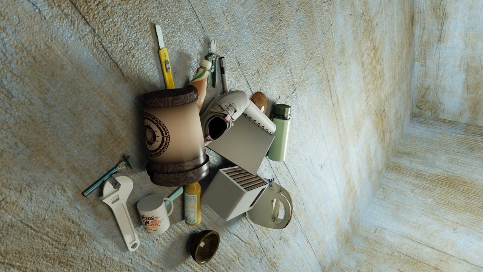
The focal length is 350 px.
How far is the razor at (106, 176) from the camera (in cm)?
87.4
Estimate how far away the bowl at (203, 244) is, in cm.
121.7
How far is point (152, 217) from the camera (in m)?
0.96
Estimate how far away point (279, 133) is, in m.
1.37
